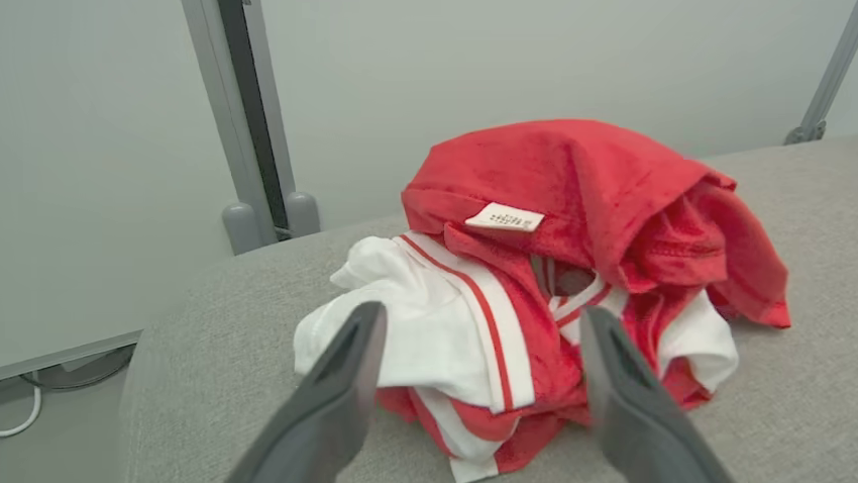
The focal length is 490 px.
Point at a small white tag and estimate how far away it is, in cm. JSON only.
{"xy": [501, 217], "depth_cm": 21.4}
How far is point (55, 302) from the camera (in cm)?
59.6
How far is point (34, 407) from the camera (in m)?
0.654
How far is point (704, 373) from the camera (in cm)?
23.6
